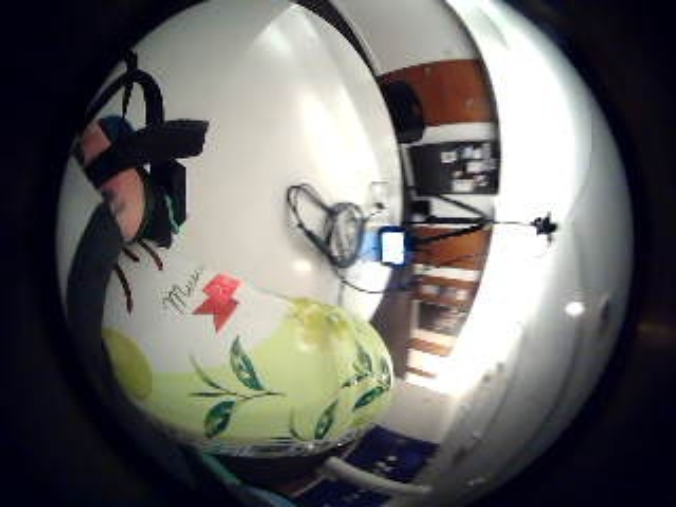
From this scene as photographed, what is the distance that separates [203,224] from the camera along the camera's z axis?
0.511ft

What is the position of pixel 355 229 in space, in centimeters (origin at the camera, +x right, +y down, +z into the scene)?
(3.6, -4.2, 44.1)

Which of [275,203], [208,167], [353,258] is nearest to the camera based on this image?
[208,167]

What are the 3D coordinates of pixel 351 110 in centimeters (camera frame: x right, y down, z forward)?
(2.6, -39.8, 38.5)

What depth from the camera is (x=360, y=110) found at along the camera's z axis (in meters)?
0.424

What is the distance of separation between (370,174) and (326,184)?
0.760ft

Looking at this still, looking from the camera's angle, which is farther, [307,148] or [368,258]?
[368,258]

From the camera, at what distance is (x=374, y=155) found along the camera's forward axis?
1.708 feet

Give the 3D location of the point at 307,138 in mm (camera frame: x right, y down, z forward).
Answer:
(-71, -210, 275)

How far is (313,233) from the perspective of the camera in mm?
285

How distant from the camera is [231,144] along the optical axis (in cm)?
17.0

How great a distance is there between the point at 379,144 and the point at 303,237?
0.508 metres

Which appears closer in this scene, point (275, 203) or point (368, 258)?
point (275, 203)

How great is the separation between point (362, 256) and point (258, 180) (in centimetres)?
34.6

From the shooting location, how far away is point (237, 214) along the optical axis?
192mm

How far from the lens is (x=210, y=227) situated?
16.3 centimetres

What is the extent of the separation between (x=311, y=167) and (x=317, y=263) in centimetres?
19.4

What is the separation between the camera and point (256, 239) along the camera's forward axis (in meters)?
0.218

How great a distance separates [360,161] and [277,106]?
0.286 m

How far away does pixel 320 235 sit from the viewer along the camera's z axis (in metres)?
0.325

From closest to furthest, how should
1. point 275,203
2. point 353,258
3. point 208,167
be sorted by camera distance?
point 208,167, point 275,203, point 353,258

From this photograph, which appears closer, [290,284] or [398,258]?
[290,284]

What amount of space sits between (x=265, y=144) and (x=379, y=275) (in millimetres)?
530
